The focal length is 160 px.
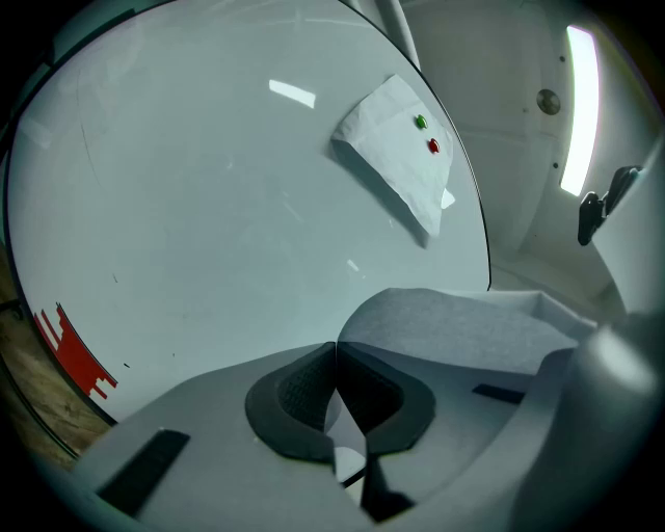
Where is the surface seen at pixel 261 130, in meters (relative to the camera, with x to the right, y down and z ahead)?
(-0.065, -0.122, 0.108)

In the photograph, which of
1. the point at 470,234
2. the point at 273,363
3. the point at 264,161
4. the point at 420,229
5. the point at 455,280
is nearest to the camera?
the point at 264,161

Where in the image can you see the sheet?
(469,324)

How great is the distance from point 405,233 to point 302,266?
146 mm

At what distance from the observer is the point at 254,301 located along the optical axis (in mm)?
121

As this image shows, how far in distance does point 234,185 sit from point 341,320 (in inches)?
6.39

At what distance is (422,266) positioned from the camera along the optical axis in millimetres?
223

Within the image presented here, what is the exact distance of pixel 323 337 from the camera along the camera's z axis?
154 millimetres

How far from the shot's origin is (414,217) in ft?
0.675

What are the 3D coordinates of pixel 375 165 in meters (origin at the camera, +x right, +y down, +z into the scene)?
(0.047, -0.112, 0.156)

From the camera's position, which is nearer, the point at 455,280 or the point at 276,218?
the point at 276,218

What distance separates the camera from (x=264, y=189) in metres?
0.117

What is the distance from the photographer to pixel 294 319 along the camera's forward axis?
13.9cm

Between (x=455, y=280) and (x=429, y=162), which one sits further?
(x=455, y=280)

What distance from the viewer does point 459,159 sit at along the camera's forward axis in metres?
0.296

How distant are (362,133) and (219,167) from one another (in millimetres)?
151

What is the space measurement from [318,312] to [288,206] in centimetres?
10.2

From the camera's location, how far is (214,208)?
0.331 ft
